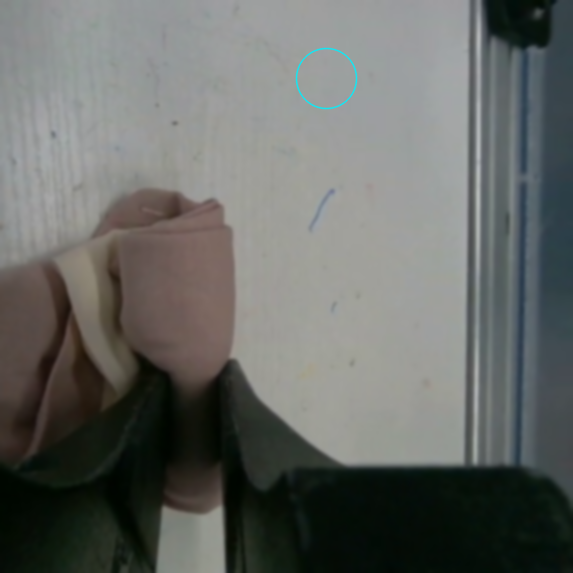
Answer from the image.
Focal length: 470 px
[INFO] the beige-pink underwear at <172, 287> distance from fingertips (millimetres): 35
